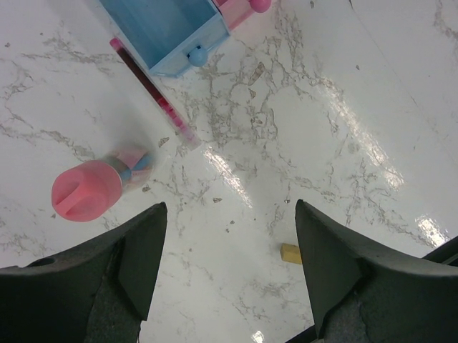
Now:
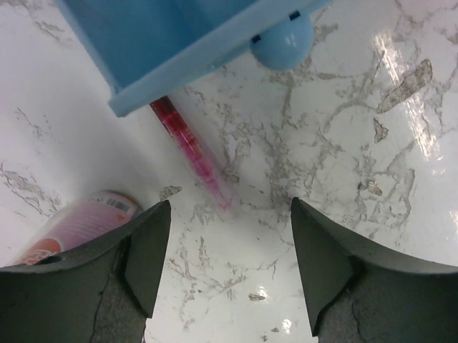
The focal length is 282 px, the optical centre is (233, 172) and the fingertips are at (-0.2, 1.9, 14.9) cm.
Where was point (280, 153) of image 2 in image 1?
[213, 110]
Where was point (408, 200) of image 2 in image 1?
[274, 124]
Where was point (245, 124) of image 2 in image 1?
[195, 99]
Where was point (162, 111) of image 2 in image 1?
[156, 97]
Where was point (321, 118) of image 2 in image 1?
[227, 92]
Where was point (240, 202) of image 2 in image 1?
[199, 140]
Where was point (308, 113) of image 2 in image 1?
[221, 90]
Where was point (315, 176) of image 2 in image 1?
[230, 119]
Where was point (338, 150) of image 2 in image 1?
[237, 105]
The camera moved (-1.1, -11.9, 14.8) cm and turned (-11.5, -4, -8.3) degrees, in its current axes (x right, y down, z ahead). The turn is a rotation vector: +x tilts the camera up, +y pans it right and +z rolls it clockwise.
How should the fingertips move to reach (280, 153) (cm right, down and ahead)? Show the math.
Same point in image 1: (213, 110)
Lens distortion: small
With the camera's turn undone = (213, 110) rotated by (11.5, 4, 8.3) degrees = (246, 46)
Disparity in y = 46 - 153 = -107 px
Pixels from centre = 46 - 172 = -126 px
Depth = (focal length * move down - pixels from centre * move ahead) / disparity = (282 * (-11.9) - (-126) * 14.8) / (-107) = (-3355.8 - (-1864.8)) / (-107) = -1491 / (-107) = 13.9 cm
Right of the camera = (x - centre x) * depth / focal length = (280 - 233) * 13.9 / 282 = 2.3 cm
Down from the camera = (y - centre y) * depth / focal length = (153 - 172) * 13.9 / 282 = -0.9 cm
From the fingertips = (right, down, depth) - fingertips = (2.3, -0.9, 13.9) - (-0.2, 1.9, 14.9) = (2.5, -2.8, -1.0) cm
Is that point where the fingertips would close? no
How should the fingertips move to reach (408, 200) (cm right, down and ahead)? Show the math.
Same point in image 1: (274, 124)
Lens distortion: small
With the camera's turn undone = (274, 124) rotated by (11.5, 4, 8.3) degrees = (308, 70)
Disparity in y = 70 - 200 = -130 px
Pixels from centre = 70 - 172 = -102 px
Depth = (focal length * move down - pixels from centre * move ahead) / disparity = (282 * (-11.9) - (-102) * 14.8) / (-130) = (-3355.8 - (-1509.6)) / (-130) = -1846.2 / (-130) = 14.2 cm
Right of the camera = (x - centre x) * depth / focal length = (408 - 233) * 14.2 / 282 = 8.8 cm
Down from the camera = (y - centre y) * depth / focal length = (200 - 172) * 14.2 / 282 = 1.4 cm
From the fingertips = (right, down, depth) - fingertips = (8.8, 1.4, 14.2) - (-0.2, 1.9, 14.9) = (9.0, -0.5, -0.7) cm
Is that point where the fingertips would close? no
